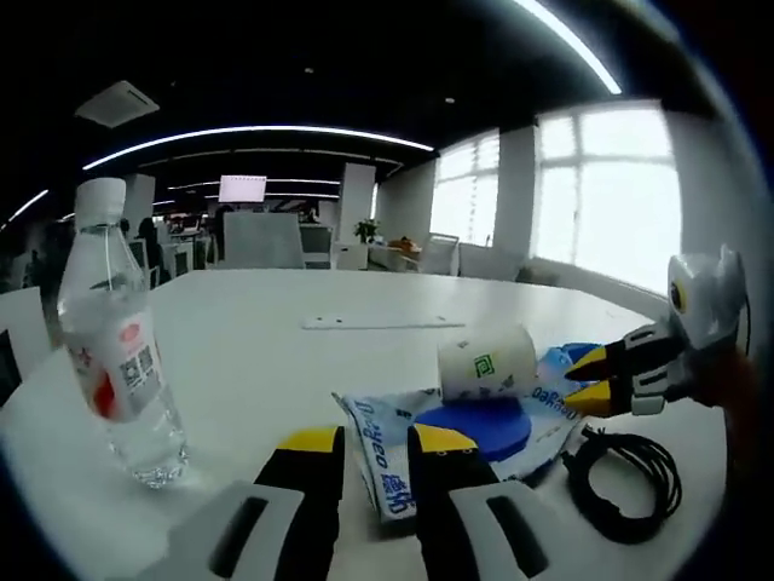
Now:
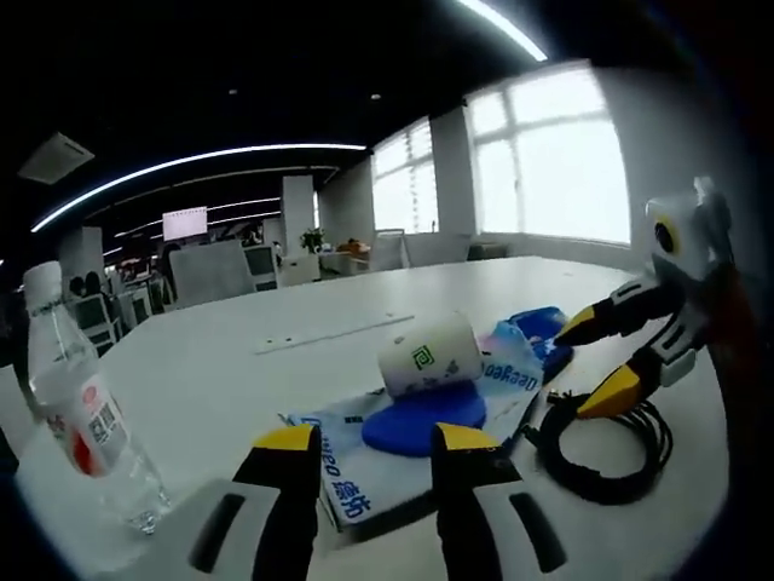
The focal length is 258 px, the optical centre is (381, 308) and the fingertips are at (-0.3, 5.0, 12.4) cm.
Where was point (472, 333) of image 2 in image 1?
[533, 352]
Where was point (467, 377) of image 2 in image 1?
[516, 394]
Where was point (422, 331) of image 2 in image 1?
[486, 340]
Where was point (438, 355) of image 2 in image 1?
[498, 367]
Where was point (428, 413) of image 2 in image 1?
[477, 422]
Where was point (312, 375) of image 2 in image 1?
[362, 362]
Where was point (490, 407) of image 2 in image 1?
[534, 428]
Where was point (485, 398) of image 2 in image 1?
[531, 419]
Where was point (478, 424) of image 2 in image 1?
[520, 442]
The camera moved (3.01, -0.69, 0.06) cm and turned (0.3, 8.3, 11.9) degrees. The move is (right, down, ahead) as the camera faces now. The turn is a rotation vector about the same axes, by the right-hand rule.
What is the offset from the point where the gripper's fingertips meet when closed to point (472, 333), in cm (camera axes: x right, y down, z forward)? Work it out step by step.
Same point in image 1: (533, 352)
Lens distortion: too large to triangulate
Depth by eye ~ 20.2 cm
Right of the camera ~ 7.5 cm
Down from the camera ~ 2.1 cm
Offset = (right, down, depth) - fingertips = (7.5, 2.1, 20.2) - (-0.3, 5.0, 12.4) = (7.8, -2.9, 7.8) cm
Between the fingers? no
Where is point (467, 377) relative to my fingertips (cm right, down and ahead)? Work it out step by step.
Same point in image 1: (516, 394)
Lens distortion: too large to triangulate
Depth by eye ~ 20.9 cm
Right of the camera ~ 7.5 cm
Down from the camera ~ 6.0 cm
Offset = (right, down, depth) - fingertips = (7.5, 6.0, 20.9) - (-0.3, 5.0, 12.4) = (7.8, 1.0, 8.5) cm
Between the fingers? no
